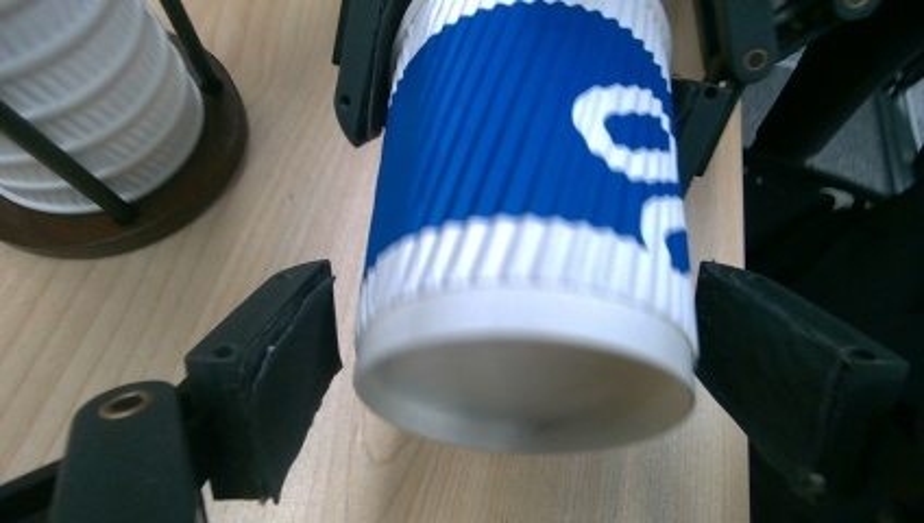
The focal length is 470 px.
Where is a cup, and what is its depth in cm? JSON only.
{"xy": [524, 219], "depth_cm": 7.3}
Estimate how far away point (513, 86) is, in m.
0.083
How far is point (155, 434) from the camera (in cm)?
5.5
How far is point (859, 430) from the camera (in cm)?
6.4
